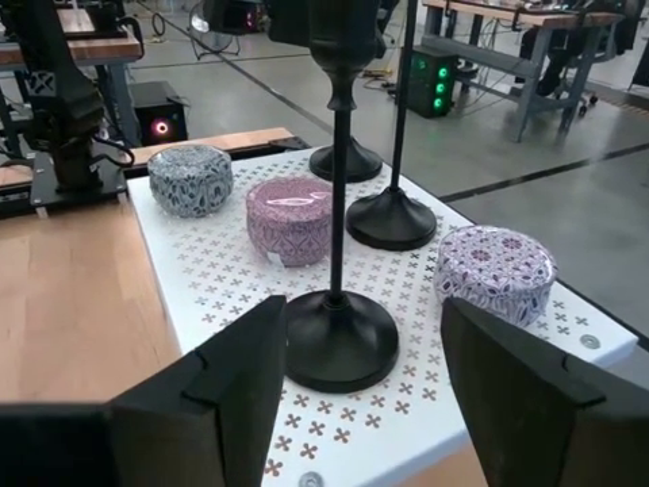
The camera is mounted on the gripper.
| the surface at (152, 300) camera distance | 0.48m |
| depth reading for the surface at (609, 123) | 3.57m |
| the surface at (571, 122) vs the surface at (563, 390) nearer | The surface at (563, 390) |
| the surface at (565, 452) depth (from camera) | 0.06m |
